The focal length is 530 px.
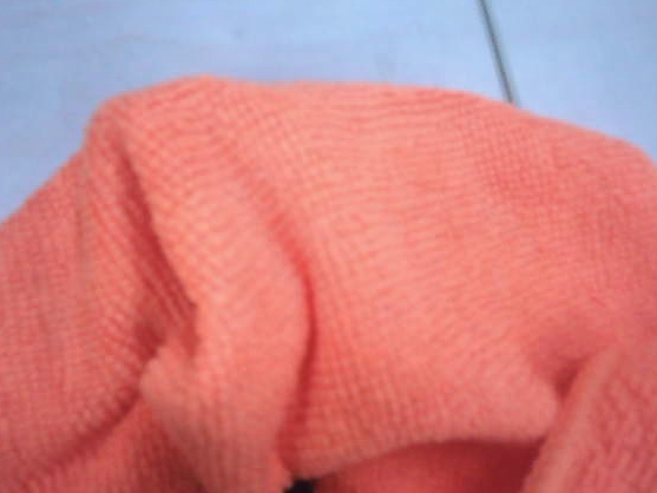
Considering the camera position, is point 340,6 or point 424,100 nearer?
point 424,100

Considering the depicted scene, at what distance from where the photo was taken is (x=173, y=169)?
0.227ft

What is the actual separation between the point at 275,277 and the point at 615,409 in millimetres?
55

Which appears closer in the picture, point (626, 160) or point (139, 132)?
point (139, 132)

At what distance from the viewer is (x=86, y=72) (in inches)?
4.69

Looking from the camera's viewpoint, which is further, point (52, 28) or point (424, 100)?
point (52, 28)

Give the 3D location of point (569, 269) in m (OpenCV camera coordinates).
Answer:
(0.043, 0.004, 0.098)

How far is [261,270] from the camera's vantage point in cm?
7.1

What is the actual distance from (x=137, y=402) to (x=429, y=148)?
2.40 inches

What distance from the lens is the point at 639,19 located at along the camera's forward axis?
0.13 m

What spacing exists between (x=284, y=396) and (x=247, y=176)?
1.20 inches

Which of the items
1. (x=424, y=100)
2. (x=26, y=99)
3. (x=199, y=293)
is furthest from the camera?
(x=26, y=99)

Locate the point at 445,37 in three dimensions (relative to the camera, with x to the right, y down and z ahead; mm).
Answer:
(28, -50, 128)

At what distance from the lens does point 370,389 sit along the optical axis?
7.3 cm

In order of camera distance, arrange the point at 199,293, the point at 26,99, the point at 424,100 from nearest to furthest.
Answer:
the point at 199,293 < the point at 424,100 < the point at 26,99

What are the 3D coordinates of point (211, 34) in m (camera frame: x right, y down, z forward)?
(-0.027, -0.049, 0.124)

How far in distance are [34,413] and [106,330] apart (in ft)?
0.06

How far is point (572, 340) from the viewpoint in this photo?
3.71 inches

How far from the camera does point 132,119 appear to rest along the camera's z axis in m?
0.07

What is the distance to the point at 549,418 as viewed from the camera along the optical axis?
86mm

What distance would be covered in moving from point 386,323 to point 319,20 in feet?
0.27

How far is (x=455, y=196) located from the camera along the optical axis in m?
0.09

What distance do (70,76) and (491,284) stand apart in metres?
0.10
